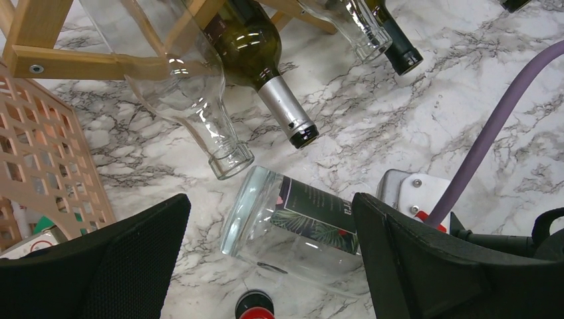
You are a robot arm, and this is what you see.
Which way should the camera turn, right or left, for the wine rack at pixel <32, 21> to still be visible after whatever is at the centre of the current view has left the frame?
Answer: left
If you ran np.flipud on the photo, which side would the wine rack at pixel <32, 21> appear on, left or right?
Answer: left
